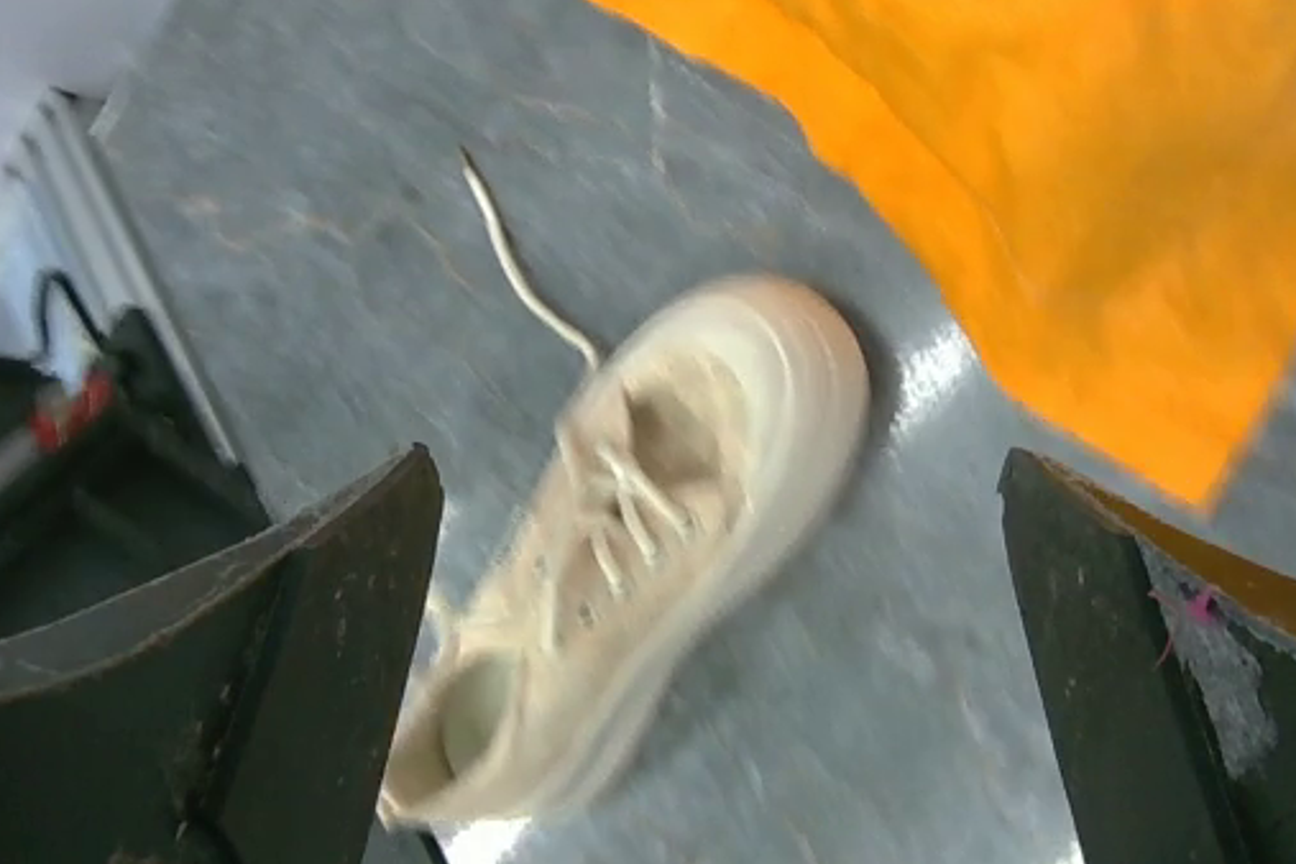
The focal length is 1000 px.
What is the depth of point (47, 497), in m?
0.479
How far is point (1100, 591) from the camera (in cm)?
11.3
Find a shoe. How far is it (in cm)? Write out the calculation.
Location: (704, 448)
Edge pixels: (489, 816), (797, 285)
Size in pixels = √((797 − 489)² + (816 − 285)²) = 614 px
Real size ≈ 22.9 cm
Depth = focal length × real size ÷ size in pixels = 1000 × 22.9 ÷ 614 = 37.3 cm
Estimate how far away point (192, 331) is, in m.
0.607
